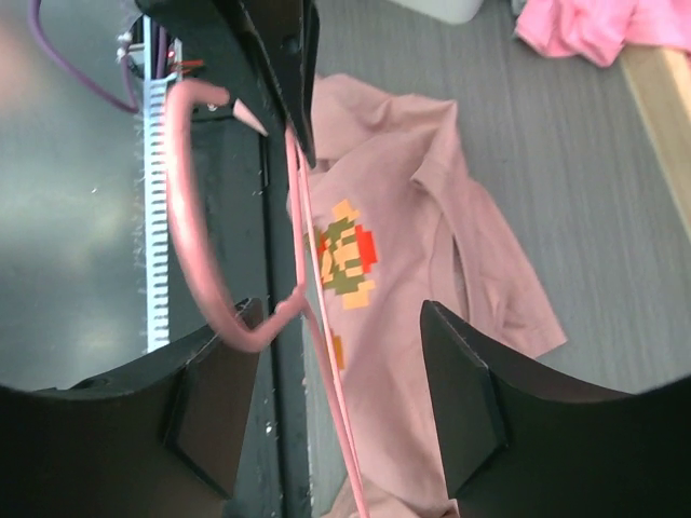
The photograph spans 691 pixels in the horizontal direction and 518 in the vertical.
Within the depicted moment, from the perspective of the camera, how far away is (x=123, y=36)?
46.7cm

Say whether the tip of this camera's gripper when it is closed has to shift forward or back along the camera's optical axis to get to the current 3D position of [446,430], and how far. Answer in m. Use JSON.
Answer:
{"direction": "back", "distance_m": 0.036}

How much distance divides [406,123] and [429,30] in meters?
0.12

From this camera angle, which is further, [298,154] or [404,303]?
[404,303]

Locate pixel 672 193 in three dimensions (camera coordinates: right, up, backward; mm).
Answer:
(312, 62, -401)

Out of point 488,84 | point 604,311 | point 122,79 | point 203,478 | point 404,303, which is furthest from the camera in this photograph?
point 122,79

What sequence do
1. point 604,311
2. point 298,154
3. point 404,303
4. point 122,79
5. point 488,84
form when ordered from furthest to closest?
1. point 122,79
2. point 488,84
3. point 604,311
4. point 404,303
5. point 298,154

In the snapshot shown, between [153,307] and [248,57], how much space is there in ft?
1.09

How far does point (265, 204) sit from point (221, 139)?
3.29 inches

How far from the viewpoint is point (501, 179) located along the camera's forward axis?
41.8cm

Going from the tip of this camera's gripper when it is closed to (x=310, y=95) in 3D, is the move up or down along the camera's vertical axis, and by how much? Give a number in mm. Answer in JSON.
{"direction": "up", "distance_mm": 102}

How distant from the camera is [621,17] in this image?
38.7 cm

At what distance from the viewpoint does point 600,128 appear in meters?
0.42

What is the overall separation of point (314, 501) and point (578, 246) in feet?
1.14

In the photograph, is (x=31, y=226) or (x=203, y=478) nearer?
(x=203, y=478)

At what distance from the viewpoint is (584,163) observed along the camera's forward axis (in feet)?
1.35

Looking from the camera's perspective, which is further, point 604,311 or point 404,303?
point 604,311

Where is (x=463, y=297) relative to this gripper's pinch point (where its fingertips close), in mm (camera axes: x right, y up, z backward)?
(98, -14, -195)

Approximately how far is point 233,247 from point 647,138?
42.4cm

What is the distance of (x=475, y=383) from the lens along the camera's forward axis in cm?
8.8

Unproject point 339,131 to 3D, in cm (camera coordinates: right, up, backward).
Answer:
(-0.7, 11.9, -39.4)

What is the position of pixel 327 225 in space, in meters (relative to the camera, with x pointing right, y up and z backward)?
(-0.017, 0.030, -0.378)

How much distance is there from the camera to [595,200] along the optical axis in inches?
16.03

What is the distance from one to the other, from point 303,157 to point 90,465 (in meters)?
0.18

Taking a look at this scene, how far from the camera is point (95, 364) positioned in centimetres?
42.7

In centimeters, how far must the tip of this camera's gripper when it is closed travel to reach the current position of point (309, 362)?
28.0

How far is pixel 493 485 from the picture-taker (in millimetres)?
79
